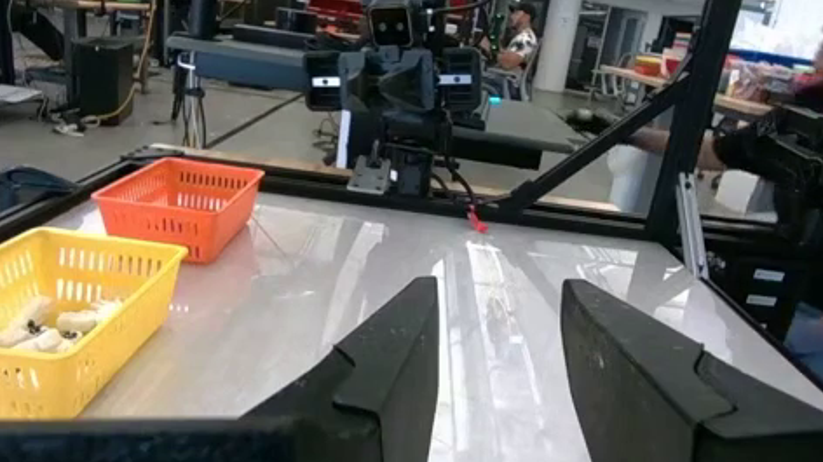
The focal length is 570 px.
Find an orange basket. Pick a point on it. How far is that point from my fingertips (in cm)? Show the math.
Where the fingertips would meet: at (503, 303), depth ≈ 11.0 cm
Orange basket: at (189, 187), depth ≈ 63.2 cm
Forward = object depth - fingertip depth = 63.2 - 11.0 = 52.2 cm
Right of the fingertips ≈ -30.4 cm
Down from the fingertips ≈ -3.8 cm
Distance = sqrt(forward^2 + right^2 + down^2) = sqrt(52.2^2 + (-30.4)^2 + (-3.8)^2) = 60.5 cm
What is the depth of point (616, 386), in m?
0.080
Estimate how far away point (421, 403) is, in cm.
8.0
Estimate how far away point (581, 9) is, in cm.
426.7
